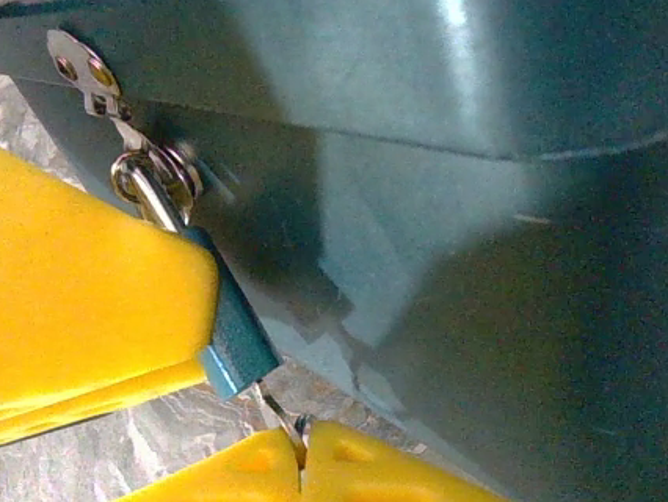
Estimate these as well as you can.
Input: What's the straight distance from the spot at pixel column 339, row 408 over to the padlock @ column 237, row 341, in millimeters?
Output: 95 mm
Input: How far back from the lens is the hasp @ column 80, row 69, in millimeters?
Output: 88 mm
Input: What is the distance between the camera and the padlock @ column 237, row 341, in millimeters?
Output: 92 mm
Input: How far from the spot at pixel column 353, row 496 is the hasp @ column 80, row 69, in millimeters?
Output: 70 mm
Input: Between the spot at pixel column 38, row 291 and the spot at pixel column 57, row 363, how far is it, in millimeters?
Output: 9 mm
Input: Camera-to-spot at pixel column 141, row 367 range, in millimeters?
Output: 80 mm
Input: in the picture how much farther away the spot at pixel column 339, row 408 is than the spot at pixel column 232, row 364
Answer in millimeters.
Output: 89 mm
